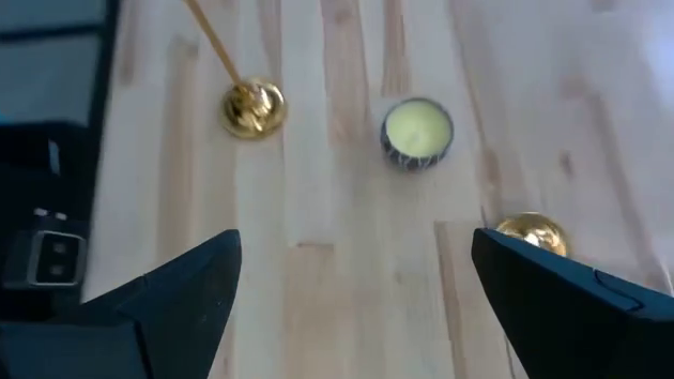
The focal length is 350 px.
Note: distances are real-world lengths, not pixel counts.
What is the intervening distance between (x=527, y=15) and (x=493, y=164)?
175 millimetres

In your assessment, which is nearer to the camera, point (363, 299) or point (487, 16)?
point (363, 299)

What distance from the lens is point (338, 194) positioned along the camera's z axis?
32.2 centimetres

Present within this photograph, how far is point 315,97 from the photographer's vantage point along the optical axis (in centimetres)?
35.2

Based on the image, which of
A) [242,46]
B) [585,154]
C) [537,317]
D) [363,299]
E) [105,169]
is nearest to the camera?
[537,317]

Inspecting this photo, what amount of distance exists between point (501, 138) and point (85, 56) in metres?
0.46

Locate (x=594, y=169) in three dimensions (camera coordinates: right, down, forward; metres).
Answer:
(0.233, -0.018, 0.314)

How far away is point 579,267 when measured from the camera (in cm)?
8.0

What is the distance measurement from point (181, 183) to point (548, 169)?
0.34 meters

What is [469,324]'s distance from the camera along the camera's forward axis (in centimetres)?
28.5

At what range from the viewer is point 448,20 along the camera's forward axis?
0.37m

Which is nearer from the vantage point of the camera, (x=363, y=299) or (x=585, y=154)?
(x=363, y=299)

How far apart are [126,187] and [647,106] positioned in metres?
0.51

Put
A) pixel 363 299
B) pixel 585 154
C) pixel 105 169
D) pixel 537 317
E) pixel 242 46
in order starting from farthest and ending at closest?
pixel 242 46, pixel 105 169, pixel 585 154, pixel 363 299, pixel 537 317

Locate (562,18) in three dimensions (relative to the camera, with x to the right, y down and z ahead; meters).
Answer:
(0.235, -0.178, 0.361)

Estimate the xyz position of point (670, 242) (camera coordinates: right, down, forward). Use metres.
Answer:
(0.281, 0.045, 0.293)

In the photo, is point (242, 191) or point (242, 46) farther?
point (242, 46)

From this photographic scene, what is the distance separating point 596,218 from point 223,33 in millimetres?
412

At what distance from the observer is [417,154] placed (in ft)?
0.96

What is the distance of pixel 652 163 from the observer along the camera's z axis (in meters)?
0.31

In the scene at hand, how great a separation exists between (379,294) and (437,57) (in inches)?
9.56

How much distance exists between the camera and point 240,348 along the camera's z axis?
290 mm

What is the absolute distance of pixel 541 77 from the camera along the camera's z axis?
34.3cm
